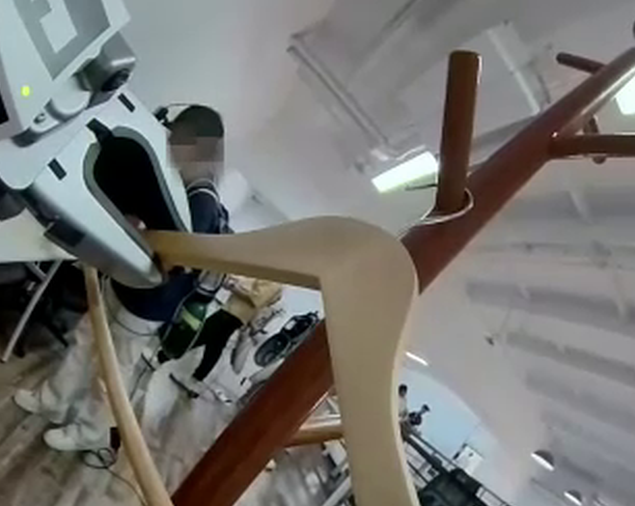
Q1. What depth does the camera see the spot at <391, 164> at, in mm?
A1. Approx. 2951 millimeters

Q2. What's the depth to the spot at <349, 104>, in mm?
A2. Approx. 2726 millimeters

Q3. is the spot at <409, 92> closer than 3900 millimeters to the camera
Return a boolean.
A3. True

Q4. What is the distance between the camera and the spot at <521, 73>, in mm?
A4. Approx. 1365 millimeters

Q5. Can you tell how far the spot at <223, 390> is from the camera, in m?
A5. Approx. 3.357 meters

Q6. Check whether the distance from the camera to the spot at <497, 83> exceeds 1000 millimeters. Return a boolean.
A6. True

